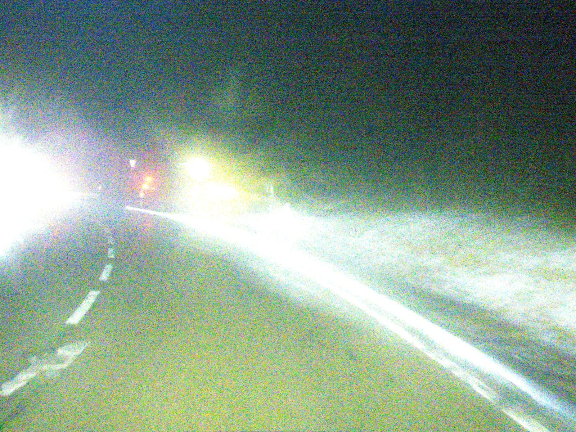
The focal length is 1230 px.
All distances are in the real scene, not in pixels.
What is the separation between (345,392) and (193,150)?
48.3 m

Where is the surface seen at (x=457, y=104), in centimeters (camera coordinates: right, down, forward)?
(500, -326, 3652)

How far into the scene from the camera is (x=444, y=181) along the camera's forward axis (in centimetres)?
3410

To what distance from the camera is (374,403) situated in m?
9.05

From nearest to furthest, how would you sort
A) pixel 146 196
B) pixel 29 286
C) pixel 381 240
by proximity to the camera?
pixel 29 286
pixel 381 240
pixel 146 196

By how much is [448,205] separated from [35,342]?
76.4 feet

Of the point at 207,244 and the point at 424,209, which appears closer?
the point at 424,209

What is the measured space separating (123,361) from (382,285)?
9089 mm

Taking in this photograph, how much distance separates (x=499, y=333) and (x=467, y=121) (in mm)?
23757

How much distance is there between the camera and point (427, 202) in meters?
35.4

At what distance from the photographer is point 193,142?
188 feet

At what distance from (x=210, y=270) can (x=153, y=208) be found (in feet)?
22.9

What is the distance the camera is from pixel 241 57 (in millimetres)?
51426

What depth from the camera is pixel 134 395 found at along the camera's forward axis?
9.23 m

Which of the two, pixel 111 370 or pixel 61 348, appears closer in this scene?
pixel 111 370

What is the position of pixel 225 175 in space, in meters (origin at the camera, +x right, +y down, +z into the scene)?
(-2.63, -1.68, 51.69)

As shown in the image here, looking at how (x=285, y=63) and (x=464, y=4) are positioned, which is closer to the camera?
(x=464, y=4)

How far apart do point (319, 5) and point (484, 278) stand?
30.7 metres

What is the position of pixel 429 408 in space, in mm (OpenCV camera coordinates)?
(1009, 1365, 8811)

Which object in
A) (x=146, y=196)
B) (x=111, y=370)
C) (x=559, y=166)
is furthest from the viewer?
(x=146, y=196)

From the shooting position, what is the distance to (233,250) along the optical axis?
170 ft

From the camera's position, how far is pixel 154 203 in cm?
5729

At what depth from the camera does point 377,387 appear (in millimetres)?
9735
